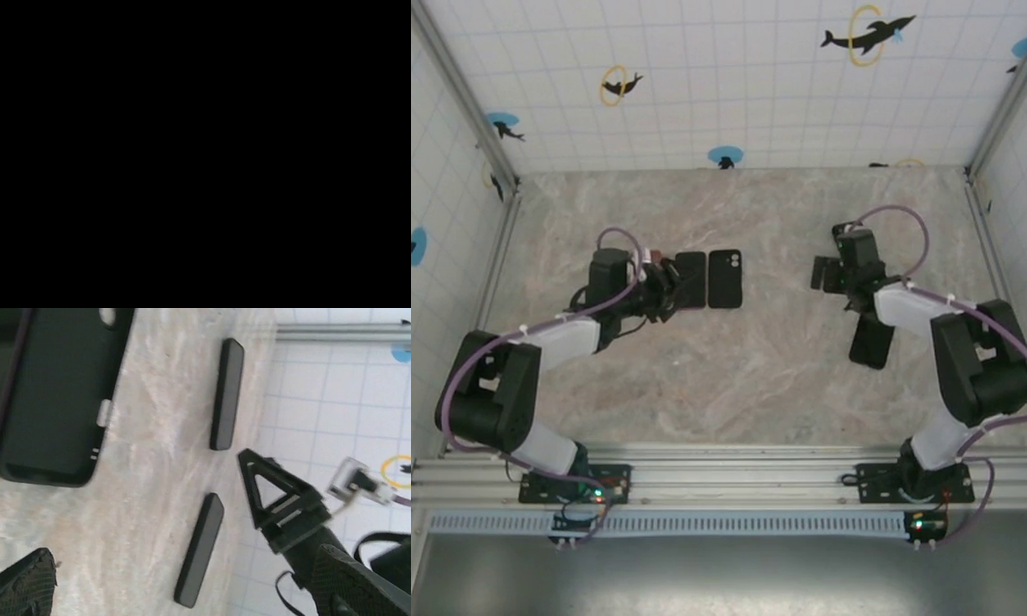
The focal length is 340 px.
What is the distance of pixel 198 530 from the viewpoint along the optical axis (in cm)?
44.7

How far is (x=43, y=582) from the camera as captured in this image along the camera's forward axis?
0.087m

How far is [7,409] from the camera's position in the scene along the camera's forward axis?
0.154 metres

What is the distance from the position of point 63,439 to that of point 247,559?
0.660 metres

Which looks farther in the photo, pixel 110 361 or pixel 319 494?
pixel 319 494

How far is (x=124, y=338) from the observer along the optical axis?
235mm

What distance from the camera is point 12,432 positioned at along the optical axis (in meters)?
0.159

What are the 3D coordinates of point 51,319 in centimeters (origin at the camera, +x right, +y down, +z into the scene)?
(-8.2, -7.6, 17.1)

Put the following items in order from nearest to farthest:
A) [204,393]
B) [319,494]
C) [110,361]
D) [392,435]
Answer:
1. [110,361]
2. [319,494]
3. [204,393]
4. [392,435]

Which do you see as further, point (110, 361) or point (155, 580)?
point (155, 580)

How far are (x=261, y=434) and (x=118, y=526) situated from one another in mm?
591

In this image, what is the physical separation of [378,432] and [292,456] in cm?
18.4

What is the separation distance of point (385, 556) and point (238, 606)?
514mm

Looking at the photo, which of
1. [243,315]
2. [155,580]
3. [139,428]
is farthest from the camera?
[243,315]

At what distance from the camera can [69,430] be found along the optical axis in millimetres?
198

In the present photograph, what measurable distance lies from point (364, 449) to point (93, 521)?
0.660 m

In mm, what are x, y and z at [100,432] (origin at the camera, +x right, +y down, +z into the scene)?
(-73, -21, 228)

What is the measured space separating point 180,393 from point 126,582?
0.188 metres

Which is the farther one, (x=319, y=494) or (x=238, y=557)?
(x=238, y=557)

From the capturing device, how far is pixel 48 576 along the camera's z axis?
0.295 ft

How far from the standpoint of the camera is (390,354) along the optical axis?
2.466 ft

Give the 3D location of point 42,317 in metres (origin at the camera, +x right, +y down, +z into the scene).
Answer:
(-0.084, -0.074, 0.164)

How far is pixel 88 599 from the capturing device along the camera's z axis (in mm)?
251
